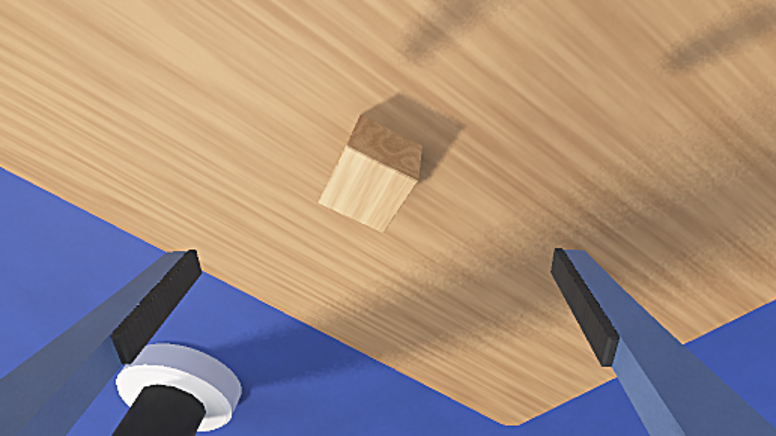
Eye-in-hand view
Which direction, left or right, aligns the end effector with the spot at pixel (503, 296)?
right

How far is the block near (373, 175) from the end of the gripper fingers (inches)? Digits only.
2.3

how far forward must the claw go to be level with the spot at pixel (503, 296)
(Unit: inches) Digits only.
3.9

